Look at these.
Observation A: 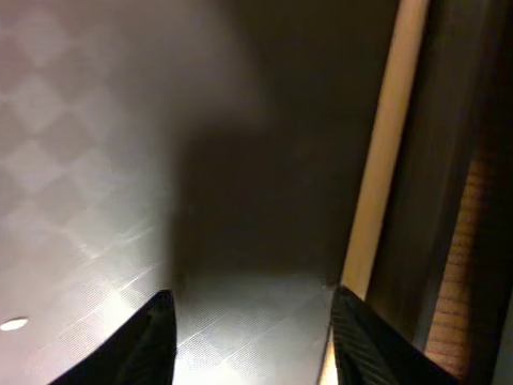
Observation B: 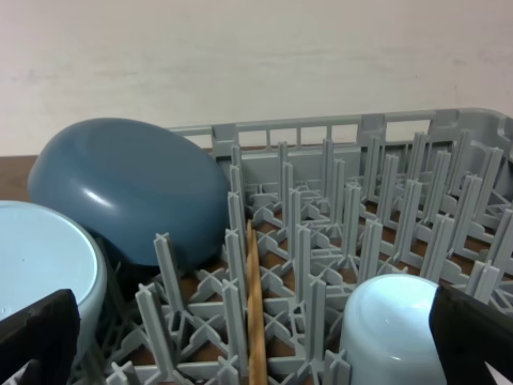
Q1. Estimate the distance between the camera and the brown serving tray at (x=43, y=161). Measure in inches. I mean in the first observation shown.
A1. 3.8 inches

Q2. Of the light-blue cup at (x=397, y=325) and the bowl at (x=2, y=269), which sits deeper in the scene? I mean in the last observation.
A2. the bowl

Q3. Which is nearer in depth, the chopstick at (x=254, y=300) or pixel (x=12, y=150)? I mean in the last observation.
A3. the chopstick at (x=254, y=300)

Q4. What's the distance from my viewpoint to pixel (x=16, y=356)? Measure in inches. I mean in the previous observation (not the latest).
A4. 4.1 inches

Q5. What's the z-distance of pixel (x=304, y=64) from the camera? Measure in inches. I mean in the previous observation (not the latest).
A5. 3.8 inches

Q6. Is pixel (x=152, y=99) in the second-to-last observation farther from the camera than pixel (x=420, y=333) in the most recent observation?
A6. no

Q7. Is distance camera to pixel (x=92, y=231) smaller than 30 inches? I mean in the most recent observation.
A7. yes

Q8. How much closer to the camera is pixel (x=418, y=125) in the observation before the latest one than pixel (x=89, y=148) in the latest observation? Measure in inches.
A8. 8.3 inches

